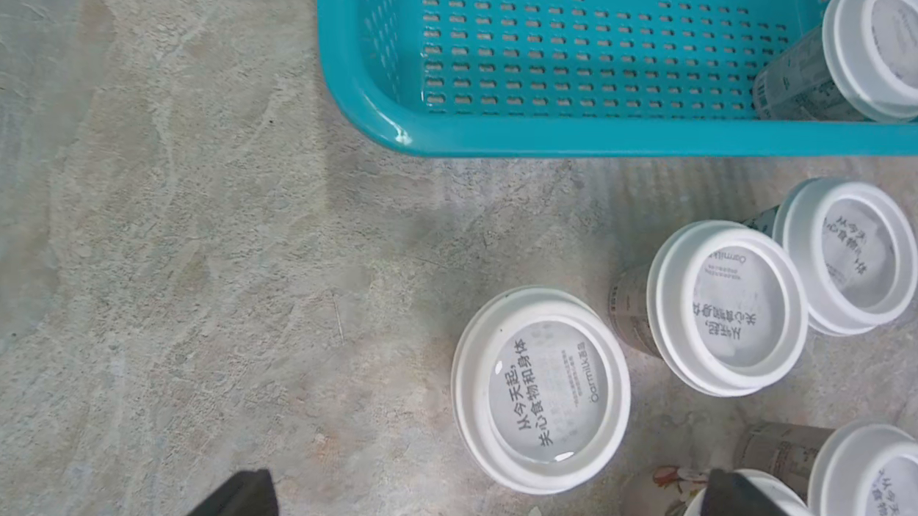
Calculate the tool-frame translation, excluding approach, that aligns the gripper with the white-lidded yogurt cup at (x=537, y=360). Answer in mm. It's 17 mm right and 45 mm down in the gripper's frame.
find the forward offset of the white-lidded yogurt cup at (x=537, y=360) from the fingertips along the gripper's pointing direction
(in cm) 8.0 cm more.
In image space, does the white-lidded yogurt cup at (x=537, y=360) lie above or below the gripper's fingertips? In the 2D image, the white-lidded yogurt cup at (x=537, y=360) is above the gripper's fingertips.
